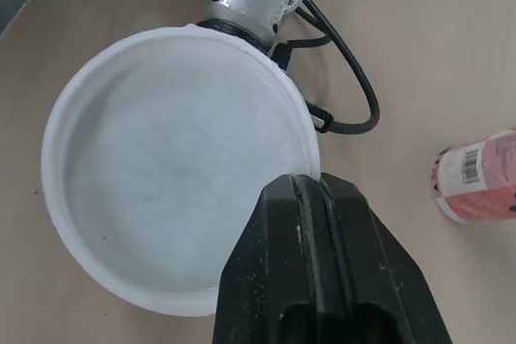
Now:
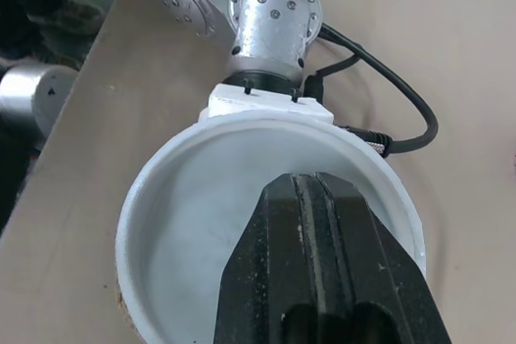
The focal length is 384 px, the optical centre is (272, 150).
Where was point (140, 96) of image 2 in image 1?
[106, 18]
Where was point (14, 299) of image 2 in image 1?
out of view
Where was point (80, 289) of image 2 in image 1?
[8, 191]
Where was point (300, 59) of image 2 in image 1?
[275, 24]
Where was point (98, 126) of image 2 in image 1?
[56, 37]
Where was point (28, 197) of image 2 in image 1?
out of view
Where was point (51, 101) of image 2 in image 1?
out of view
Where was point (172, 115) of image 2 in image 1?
hidden
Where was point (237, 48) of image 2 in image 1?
out of view
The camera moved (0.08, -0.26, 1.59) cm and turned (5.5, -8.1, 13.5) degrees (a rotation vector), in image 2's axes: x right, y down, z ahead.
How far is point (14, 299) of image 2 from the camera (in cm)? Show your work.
Match in image 1: out of view, so can't triangulate
Estimated depth ≈ 20.4 cm
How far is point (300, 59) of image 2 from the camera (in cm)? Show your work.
Match in image 1: (275, 24)
Lens distortion: small
With the camera's turn undone = (275, 24) rotated by (-5.5, 8.1, -13.5) degrees = (304, 59)
Parallax in x = 304 − 300 = 4 px, too small to triangulate
Estimated depth ≈ 21.5 cm
